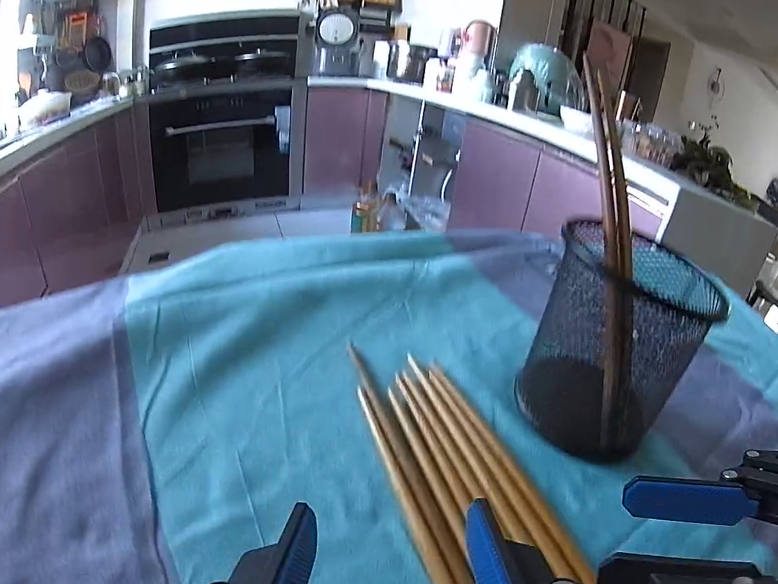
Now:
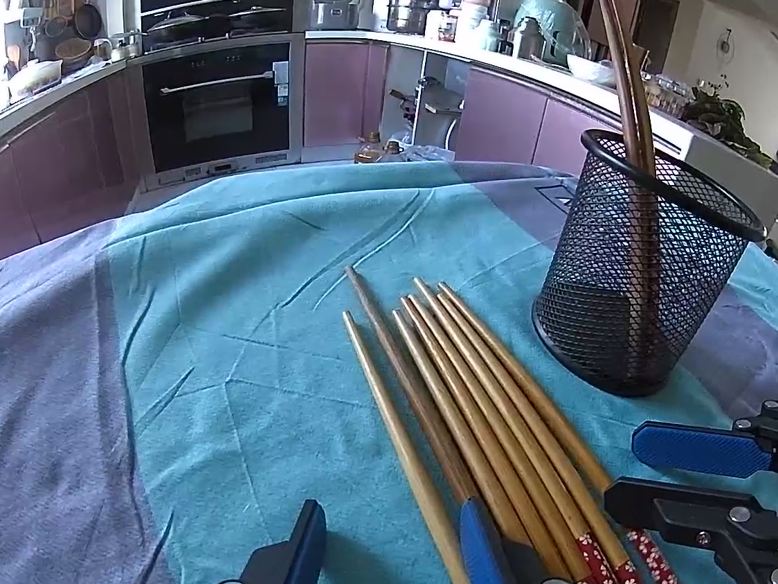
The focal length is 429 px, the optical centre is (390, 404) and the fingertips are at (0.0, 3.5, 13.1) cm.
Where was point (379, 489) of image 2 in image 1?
[374, 550]
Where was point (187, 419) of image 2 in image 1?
[205, 484]
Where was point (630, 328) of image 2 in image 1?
[602, 403]
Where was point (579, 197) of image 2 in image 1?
[559, 282]
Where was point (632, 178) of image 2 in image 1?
[609, 272]
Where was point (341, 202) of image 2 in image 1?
[342, 278]
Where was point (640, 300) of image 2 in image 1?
[612, 378]
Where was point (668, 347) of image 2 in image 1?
[639, 417]
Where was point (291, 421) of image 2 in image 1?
[298, 490]
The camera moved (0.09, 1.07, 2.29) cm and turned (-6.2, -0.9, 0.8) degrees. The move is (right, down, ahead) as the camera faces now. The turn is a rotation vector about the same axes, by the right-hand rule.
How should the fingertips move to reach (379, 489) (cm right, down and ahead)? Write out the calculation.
Same point in image 1: (374, 550)
Lens distortion: too large to triangulate
Depth by eye: about 13.7 cm
Right of the camera = (x - centre x) * depth / focal length = (379 - 390) * 13.7 / 429 = -0.4 cm
Down from the camera = (y - centre y) * depth / focal length = (489 - 404) * 13.7 / 429 = 2.7 cm
From the fingertips = (right, down, depth) - fingertips = (-0.4, 2.7, 13.7) - (0.0, 3.5, 13.1) = (-0.4, -0.8, 0.6) cm
Is that point where the fingertips would close? maybe
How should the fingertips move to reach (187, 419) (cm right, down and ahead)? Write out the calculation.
Same point in image 1: (205, 484)
Lens distortion: significant, but it mostly cancels in the depth
Without the rotation = (205, 484) rotated by (6.2, 0.9, -0.8) degrees = (216, 439)
Shift in x = 216 - 187 = 29 px
Pixels from centre = 216 - 390 = -174 px
Depth = (focal length * move right - pixels from centre * move ahead) / shift = (429 * 0.09 - (-174) * 2.29) / 29 = (38.61 - (-398.46)) / 29 = 437.07 / 29 = 15.1 cm
Right of the camera: about -7.8 cm
Down from the camera: about 0.6 cm
From the fingertips = (right, down, depth) - fingertips = (-7.8, 0.6, 15.1) - (0.0, 3.5, 13.1) = (-7.8, -2.9, 2.0) cm
Is that point where the fingertips would close? no
